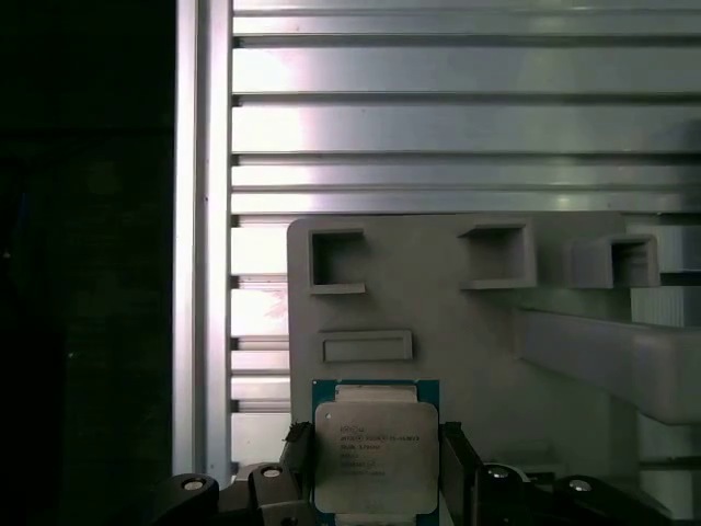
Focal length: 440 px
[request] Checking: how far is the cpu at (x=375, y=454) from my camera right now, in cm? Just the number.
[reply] 14.8
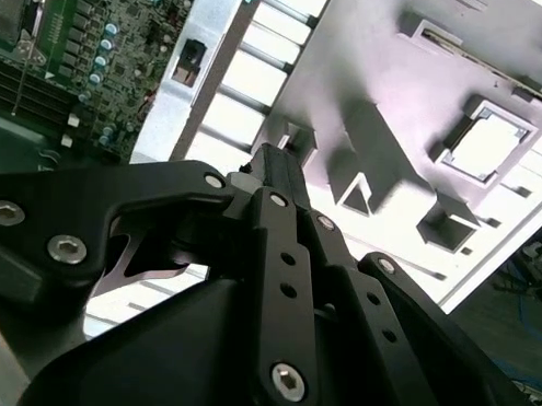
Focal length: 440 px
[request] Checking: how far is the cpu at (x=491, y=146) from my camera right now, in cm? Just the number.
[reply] 37.0
